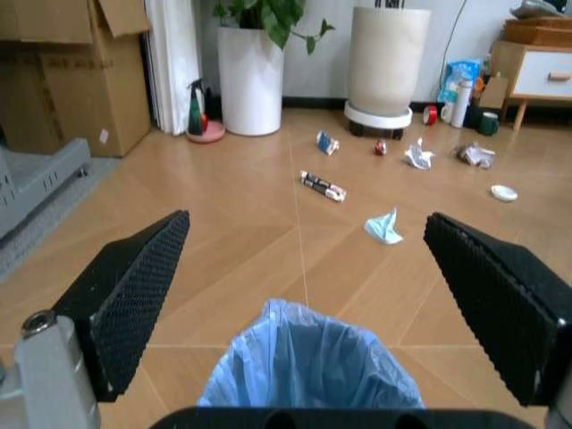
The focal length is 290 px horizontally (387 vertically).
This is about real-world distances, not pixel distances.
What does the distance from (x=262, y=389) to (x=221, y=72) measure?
4.558 ft

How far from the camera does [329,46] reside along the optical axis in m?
1.889

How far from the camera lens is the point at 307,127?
67.25 inches

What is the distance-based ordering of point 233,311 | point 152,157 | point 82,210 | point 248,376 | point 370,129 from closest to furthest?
point 248,376, point 233,311, point 82,210, point 152,157, point 370,129

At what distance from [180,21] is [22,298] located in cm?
109.6

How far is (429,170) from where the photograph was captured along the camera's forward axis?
133.8cm

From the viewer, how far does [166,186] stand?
1.117 m

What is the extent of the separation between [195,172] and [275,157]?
1.225ft

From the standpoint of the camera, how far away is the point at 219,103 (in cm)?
183.5

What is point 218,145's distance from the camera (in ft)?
4.744

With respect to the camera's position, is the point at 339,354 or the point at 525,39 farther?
the point at 525,39

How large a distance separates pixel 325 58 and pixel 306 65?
0.134m

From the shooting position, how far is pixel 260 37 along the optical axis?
4.537 feet

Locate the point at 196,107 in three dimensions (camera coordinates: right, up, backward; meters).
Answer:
(-0.433, 0.404, -1.429)

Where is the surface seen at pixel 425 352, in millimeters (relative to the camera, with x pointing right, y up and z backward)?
(316, -227, -635)

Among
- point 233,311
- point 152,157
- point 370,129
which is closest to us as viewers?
point 233,311

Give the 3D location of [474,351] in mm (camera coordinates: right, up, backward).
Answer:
(429, -228, -641)

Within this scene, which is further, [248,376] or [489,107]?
[489,107]

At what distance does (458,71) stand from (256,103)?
4.462 feet

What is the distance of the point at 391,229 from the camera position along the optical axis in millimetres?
940

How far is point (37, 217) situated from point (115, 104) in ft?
1.558

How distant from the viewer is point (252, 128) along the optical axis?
154.7 cm

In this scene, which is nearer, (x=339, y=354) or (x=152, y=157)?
(x=339, y=354)
